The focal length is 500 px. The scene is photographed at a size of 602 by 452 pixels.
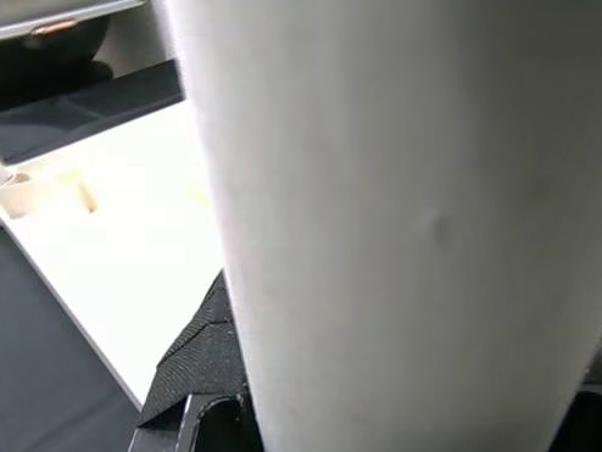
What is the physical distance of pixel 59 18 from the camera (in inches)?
28.49

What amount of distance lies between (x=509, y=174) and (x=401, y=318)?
18 mm

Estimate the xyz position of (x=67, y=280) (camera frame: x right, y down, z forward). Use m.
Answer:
(-0.166, 0.039, 0.352)

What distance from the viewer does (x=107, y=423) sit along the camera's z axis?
0.29 m

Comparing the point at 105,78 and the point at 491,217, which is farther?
the point at 105,78

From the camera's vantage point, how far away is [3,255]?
1.373 ft

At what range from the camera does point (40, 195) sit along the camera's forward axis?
16.95 inches

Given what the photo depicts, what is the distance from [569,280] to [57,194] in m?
0.45

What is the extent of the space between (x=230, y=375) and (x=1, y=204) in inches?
17.61

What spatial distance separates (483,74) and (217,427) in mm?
49

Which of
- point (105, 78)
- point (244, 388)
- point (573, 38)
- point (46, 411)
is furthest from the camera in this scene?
point (105, 78)

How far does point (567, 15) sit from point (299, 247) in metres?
0.03

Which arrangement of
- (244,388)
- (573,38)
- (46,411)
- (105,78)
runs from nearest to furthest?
1. (573,38)
2. (244,388)
3. (46,411)
4. (105,78)

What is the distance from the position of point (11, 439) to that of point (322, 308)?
12.24 inches

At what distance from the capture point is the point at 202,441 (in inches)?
2.30

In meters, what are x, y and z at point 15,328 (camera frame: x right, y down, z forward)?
(-0.203, 0.073, 0.351)

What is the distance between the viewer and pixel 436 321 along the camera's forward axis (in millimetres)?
50

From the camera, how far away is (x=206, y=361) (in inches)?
2.56

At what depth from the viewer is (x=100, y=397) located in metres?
0.30

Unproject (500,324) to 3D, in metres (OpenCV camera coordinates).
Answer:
(0.020, 0.010, 0.050)

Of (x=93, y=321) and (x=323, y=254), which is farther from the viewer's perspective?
(x=93, y=321)

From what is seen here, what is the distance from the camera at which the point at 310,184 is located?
0.04 m

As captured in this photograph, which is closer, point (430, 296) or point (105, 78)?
point (430, 296)
